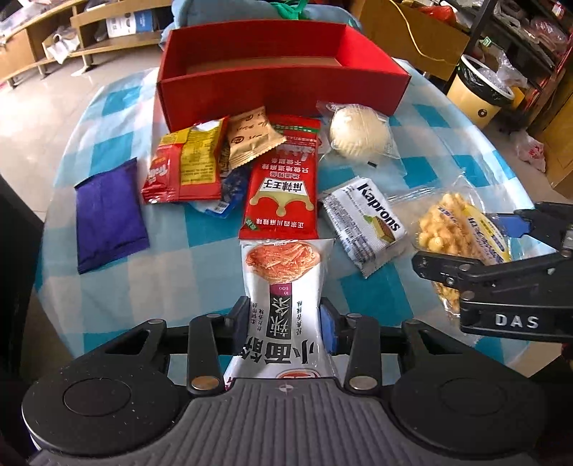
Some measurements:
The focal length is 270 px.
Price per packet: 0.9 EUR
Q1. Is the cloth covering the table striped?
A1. Yes, it is striped.

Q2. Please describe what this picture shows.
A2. A black gripper is positioned over a table with a striped cloth, on which several wrapped packets and an open red box are arranged.

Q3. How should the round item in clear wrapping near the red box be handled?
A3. Grip it gently so that its contents are not crushed.

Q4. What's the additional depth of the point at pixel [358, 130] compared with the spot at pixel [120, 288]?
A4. approx. 4.7 cm

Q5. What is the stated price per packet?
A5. 0.9 EUR

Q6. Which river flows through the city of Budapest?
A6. The Danube

